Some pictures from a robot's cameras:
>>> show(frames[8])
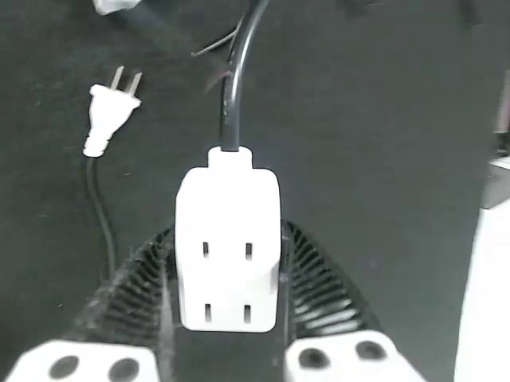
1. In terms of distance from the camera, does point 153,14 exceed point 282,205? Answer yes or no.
No.
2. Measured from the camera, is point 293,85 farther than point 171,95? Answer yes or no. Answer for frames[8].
Yes.
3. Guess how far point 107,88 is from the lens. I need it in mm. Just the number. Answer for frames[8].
199
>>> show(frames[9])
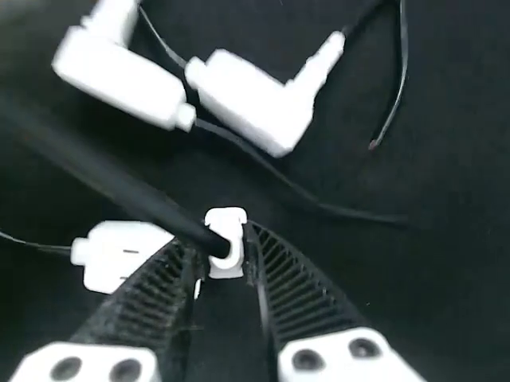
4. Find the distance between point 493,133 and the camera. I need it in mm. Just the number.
190
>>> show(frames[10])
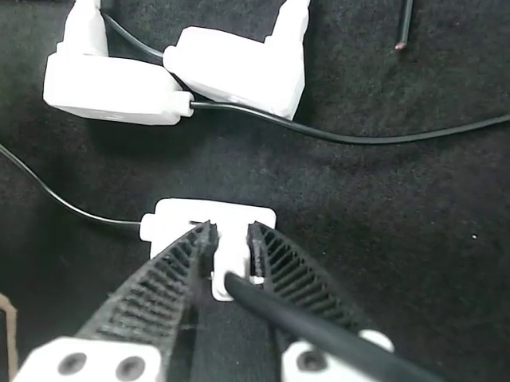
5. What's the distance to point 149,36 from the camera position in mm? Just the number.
162
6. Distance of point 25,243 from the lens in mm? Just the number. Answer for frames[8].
208
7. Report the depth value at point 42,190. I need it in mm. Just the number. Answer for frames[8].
203
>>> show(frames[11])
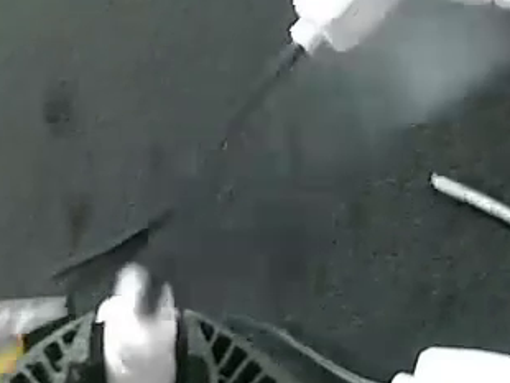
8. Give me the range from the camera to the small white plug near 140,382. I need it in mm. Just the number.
122
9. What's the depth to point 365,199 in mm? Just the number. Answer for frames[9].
184
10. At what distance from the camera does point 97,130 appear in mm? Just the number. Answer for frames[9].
171
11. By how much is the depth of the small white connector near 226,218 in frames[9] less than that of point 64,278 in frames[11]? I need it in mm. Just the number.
166
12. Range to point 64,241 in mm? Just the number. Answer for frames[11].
309
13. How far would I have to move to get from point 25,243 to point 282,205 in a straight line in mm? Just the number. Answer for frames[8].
172
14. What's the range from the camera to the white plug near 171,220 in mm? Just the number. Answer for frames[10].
150
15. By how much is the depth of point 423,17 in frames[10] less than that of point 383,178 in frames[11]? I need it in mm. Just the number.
99
